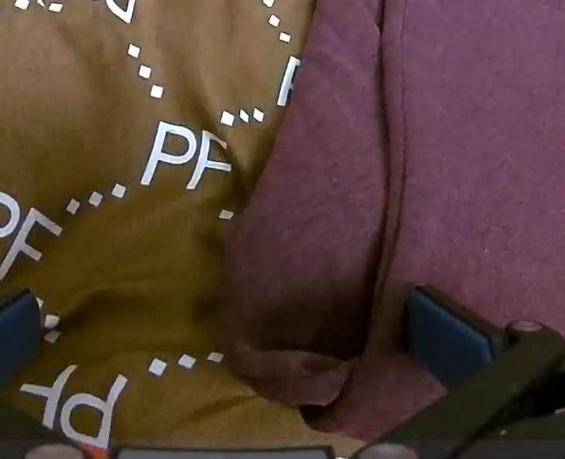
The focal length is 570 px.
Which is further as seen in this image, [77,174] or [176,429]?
[77,174]

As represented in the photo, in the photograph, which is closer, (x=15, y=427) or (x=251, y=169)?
(x=15, y=427)

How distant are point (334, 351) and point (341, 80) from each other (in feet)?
0.327

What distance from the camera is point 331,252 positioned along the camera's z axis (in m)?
0.163

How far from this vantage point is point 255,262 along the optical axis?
0.166 m

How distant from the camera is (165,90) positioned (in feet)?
0.687

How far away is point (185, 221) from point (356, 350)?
74 millimetres

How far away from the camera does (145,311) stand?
0.578 feet

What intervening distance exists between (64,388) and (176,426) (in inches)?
1.35

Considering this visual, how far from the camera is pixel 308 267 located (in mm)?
162

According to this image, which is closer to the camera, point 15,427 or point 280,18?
point 15,427

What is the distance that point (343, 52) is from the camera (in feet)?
0.697

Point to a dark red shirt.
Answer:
[562,160]

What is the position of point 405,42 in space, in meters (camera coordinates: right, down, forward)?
(0.050, -0.073, 0.214)

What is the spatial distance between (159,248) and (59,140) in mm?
50

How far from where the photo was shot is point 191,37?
0.692 feet

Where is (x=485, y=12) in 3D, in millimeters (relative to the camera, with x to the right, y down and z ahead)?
(93, -94, 231)

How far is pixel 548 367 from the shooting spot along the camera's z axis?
0.284 ft
